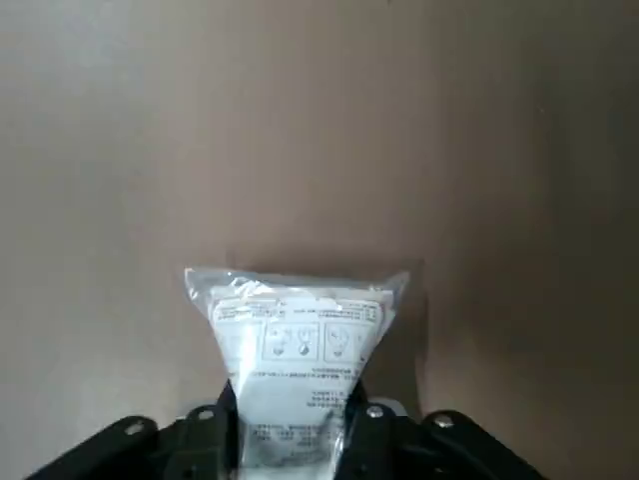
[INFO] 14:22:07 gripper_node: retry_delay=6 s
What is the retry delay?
6 s
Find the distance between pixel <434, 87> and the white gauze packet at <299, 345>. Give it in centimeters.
12.2 centimetres
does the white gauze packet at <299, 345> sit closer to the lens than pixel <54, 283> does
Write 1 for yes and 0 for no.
1
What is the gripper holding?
It appears to be holding a clear plastic packet with a white printed sheet inside.
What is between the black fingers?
A clear plastic packet with white, printed contents is between the black fingers.
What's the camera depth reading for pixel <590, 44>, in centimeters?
16.3 centimetres
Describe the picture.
A black gripper at the bottom edge has a clear plastic packet with white printed contents between its fingers, in front of a plain brownish-grey surface.
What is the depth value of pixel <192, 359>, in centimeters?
16.4 centimetres
